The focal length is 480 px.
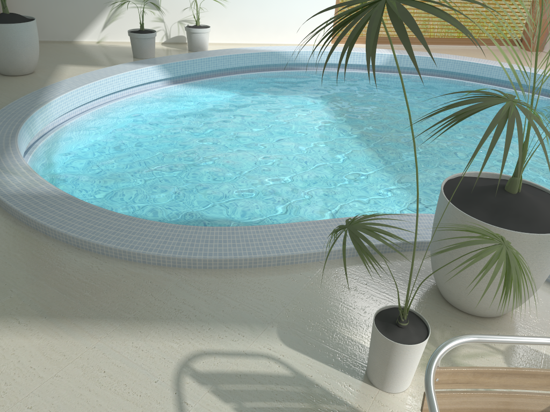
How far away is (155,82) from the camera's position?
6.74 m

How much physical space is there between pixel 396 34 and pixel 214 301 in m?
14.7

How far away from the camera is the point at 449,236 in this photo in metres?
2.44

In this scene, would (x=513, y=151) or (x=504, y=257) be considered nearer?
(x=504, y=257)

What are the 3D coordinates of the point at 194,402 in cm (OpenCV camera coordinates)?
(-35, 85, 206)

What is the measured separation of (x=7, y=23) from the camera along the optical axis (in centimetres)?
563

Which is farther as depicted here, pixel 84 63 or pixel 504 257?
pixel 84 63

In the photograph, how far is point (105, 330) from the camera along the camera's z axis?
7.84 ft

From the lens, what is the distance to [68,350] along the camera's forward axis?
2268mm

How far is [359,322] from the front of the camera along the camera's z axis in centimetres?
254

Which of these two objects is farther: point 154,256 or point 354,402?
point 154,256

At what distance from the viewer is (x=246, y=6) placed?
8.05m

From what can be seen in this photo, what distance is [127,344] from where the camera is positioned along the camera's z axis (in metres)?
2.32

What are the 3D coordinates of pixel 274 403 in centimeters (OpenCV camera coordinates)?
(0, 86, 208)

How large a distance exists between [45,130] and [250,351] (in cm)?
400

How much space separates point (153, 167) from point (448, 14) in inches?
145

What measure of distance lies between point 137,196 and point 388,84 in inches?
197

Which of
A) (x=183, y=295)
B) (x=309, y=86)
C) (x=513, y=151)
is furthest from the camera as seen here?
(x=309, y=86)

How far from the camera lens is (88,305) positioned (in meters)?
2.54

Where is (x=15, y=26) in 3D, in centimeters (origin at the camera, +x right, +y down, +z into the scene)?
(-307, -213, 562)

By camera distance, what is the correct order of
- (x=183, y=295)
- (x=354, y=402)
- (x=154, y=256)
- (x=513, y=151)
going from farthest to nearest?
(x=513, y=151) → (x=154, y=256) → (x=183, y=295) → (x=354, y=402)

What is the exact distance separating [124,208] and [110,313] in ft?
5.04

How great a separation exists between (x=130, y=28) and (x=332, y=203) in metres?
5.49
